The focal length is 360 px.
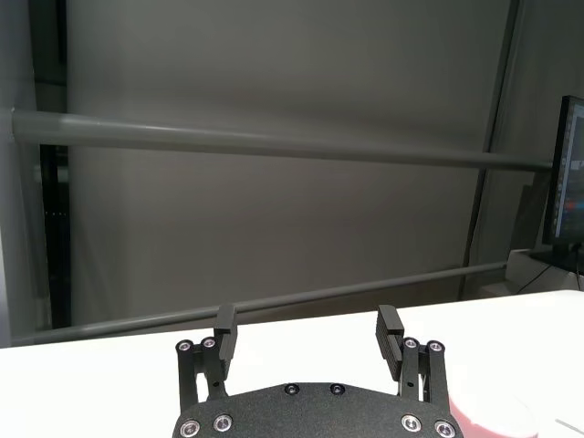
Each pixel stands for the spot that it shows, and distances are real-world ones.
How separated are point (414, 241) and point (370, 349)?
2.845 feet

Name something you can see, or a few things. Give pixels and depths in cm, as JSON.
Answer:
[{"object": "monitor", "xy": [571, 172], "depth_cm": 86.8}]

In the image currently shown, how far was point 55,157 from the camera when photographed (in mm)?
730

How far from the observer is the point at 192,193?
84.2cm

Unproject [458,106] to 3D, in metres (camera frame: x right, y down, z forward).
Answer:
(0.558, -0.369, 1.169)

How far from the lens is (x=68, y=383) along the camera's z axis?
322 mm

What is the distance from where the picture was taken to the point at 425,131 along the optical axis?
1134mm

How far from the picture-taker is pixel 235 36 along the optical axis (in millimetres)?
814

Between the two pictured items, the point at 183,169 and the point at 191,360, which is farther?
the point at 183,169

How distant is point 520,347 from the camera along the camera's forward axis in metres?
0.462

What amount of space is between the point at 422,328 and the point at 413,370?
397mm

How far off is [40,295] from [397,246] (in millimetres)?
982

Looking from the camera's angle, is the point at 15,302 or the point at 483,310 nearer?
the point at 15,302

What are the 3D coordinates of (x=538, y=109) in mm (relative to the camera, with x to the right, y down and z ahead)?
(957, -416, 1356)

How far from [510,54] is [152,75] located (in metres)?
1.173

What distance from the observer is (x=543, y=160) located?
3.713 ft

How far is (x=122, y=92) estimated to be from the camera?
2.436ft

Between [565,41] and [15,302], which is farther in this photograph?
[565,41]
